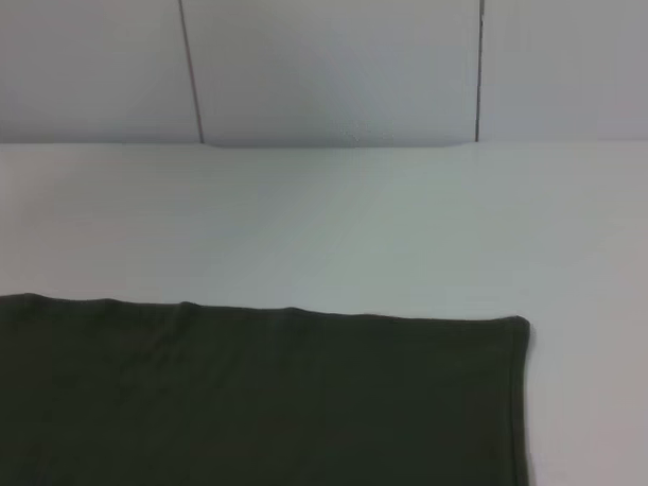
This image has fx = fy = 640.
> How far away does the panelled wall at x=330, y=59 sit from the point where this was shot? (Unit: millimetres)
About 822 millimetres from the camera.
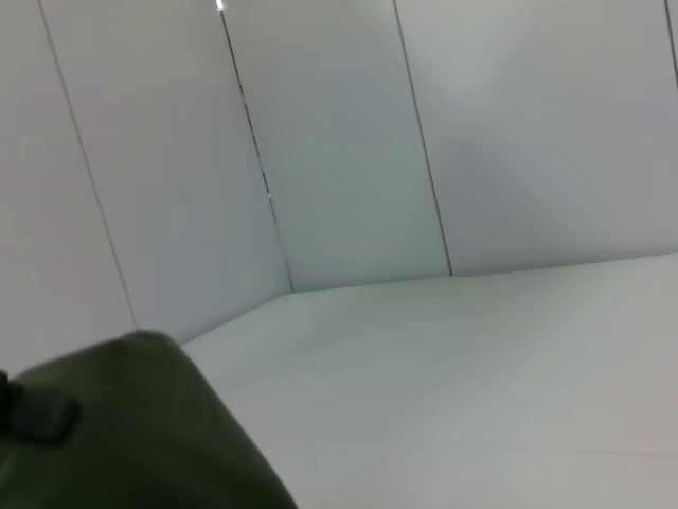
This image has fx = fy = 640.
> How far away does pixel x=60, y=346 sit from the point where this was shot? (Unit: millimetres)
About 973 millimetres from the camera.
